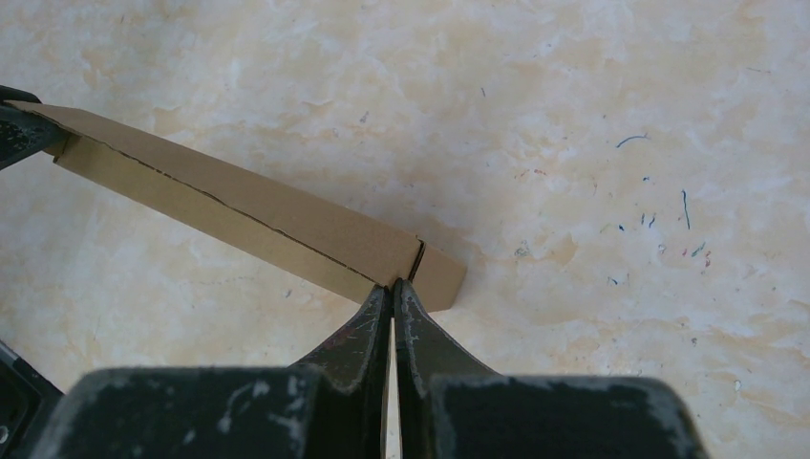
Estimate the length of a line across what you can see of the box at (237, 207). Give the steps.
True size ≈ 22.3 cm
Edge pixels: (67, 139), (455, 296)
Size in the image = √((455 − 67)² + (296 − 139)²) = 419 px
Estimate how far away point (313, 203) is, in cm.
17.2
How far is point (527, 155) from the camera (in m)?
0.282
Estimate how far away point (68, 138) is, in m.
0.201
